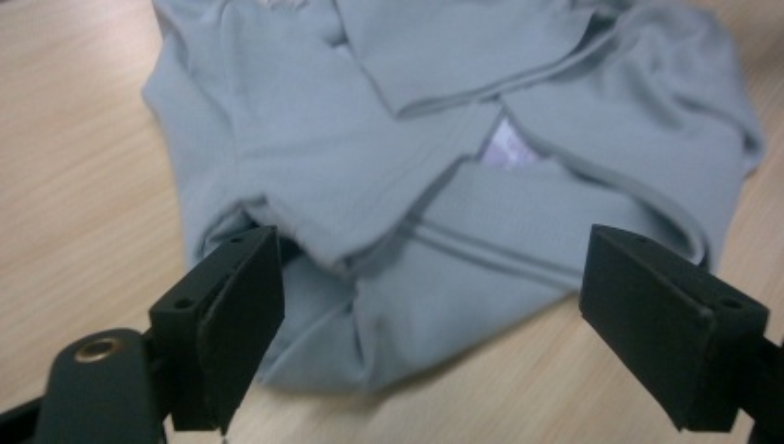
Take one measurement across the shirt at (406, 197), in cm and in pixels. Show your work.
Physical span ≈ 22.7 cm
Edge pixels: (180, 197), (736, 197)
Span in pixels = 736 − 180 = 556 px
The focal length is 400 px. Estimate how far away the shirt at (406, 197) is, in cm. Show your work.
Depth = focal length × physical span ÷ span in pixels = 400 × 22.7 ÷ 556 = 16.3 cm
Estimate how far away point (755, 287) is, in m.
0.150
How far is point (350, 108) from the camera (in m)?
0.216
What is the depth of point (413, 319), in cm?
13.1
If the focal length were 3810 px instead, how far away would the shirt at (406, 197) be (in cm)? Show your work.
Depth = focal length × physical span ÷ span in pixels = 3810 × 22.7 ÷ 556 = 155.6 cm
